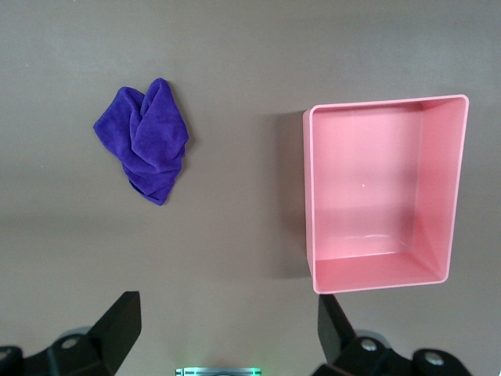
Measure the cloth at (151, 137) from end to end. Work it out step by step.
Actual size ~ 17.4 cm
Edge pixels: (118, 90), (178, 174)
Size in the image = sqrt((178 - 118)**2 + (174 - 90)**2) = 103 px
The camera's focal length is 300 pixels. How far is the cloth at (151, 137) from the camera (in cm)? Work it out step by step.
Distance = focal length * actual size / size in the image = 300 * 17.4 / 103 = 50.7 cm
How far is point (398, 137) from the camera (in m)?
0.561
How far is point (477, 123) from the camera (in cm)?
56.0
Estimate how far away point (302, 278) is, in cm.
63.8
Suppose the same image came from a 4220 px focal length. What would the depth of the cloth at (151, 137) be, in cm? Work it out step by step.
Distance = focal length * actual size / size in the image = 4220 * 17.4 / 103 = 712.9 cm
